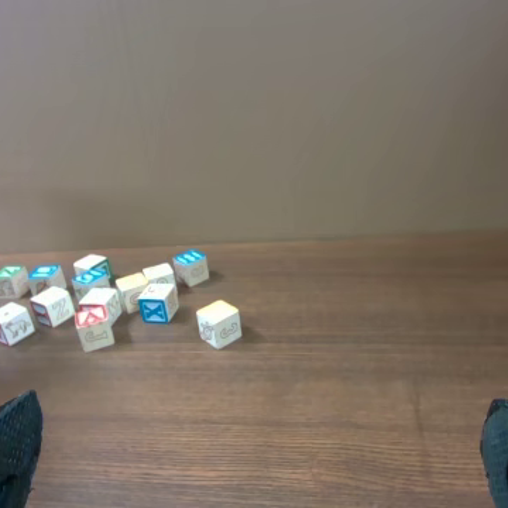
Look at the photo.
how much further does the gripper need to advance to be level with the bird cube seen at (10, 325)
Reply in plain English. The remaining forward travel before the fingers are even with the bird cube seen at (10, 325) is 30.9 cm.
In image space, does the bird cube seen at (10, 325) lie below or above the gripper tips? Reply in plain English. In the shot, the bird cube seen at (10, 325) is above the gripper tips.
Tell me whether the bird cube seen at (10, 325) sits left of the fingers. yep
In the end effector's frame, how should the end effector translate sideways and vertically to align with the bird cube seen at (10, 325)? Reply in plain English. To line the gripper up with the bird cube seen at (10, 325) in its own frame, it should move 25.3 cm left and 18.3 cm down.
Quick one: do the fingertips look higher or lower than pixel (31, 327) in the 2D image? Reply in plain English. The fingertips are lower in the 2D image.
